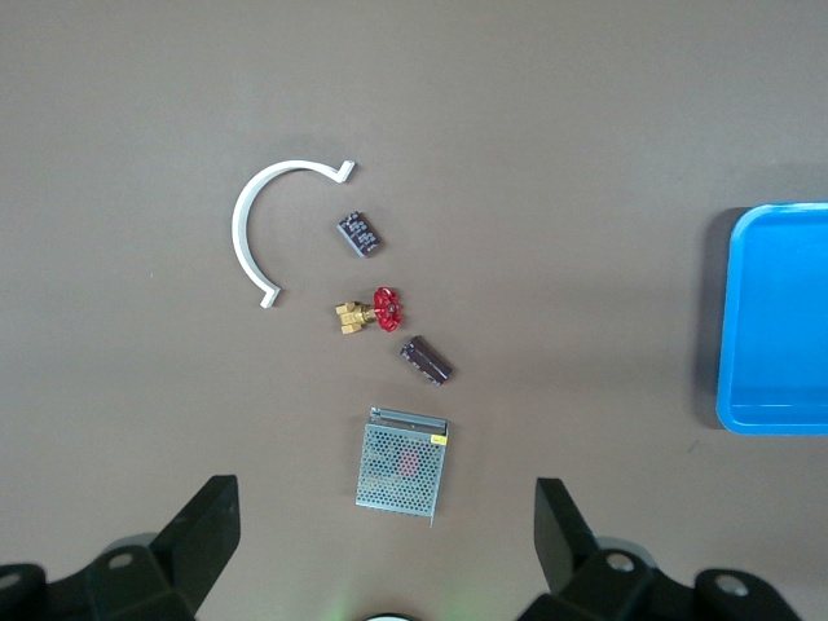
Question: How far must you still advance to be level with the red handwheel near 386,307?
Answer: Roughly 40.5 centimetres ahead of the tips.

